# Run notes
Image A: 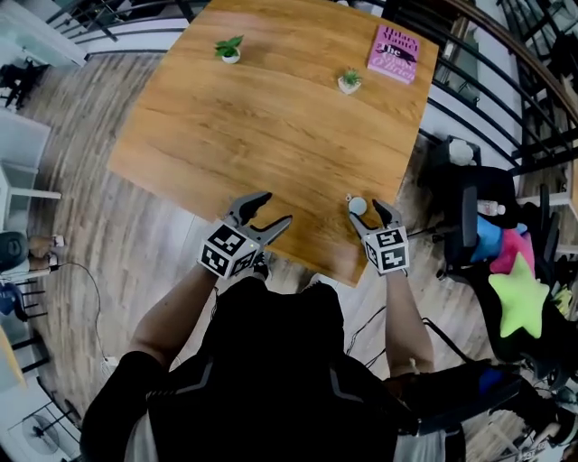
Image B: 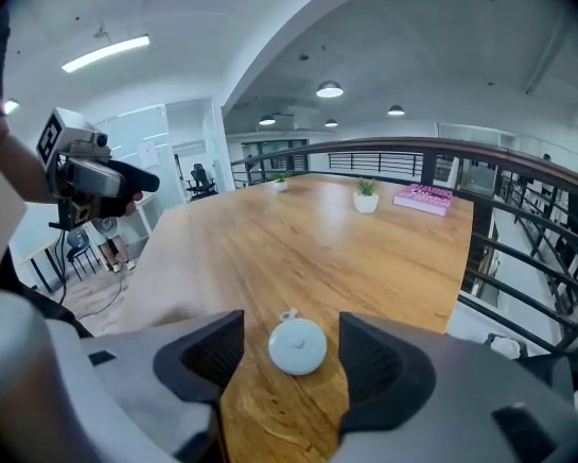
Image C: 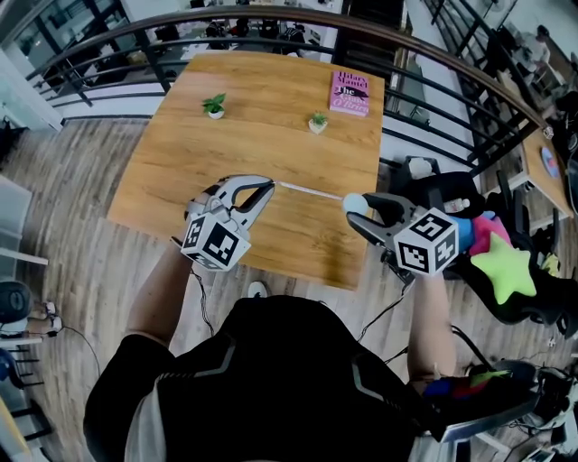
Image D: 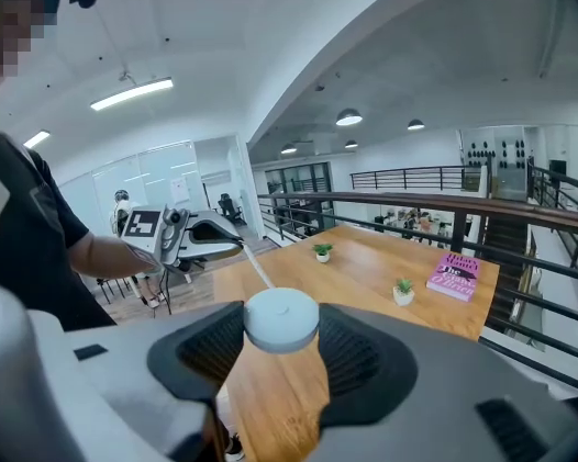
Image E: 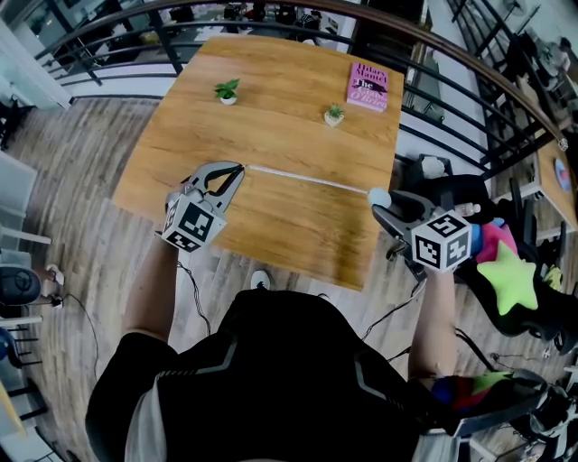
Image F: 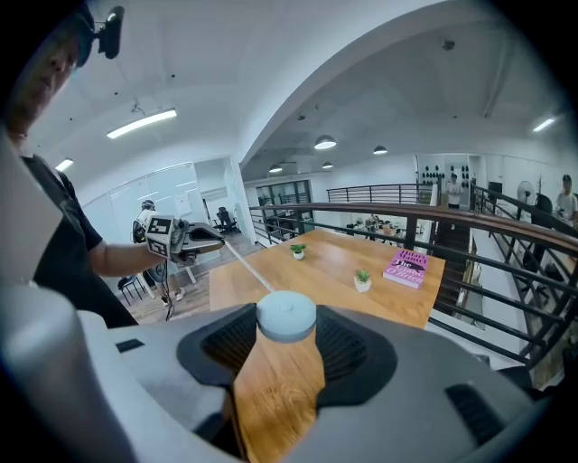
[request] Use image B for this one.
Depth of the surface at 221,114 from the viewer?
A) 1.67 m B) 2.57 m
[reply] B
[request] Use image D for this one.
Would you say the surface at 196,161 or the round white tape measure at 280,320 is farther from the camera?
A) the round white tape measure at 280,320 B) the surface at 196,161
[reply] B
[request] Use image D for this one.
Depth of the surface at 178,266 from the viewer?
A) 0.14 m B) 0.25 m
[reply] B
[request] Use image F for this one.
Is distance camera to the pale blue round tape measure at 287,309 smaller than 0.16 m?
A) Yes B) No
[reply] A
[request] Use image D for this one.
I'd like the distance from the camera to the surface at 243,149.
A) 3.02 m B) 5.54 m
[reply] A
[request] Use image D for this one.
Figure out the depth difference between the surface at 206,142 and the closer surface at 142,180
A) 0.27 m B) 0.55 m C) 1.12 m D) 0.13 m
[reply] B
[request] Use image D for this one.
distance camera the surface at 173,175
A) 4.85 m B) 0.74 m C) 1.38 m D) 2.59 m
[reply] D
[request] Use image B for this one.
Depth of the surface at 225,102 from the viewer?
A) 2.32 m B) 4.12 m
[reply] A
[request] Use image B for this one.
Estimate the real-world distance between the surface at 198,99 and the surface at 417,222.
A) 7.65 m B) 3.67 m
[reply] B
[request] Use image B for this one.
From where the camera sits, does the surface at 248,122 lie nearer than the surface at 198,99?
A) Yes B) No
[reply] B
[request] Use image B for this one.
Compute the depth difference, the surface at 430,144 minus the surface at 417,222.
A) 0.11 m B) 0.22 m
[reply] B
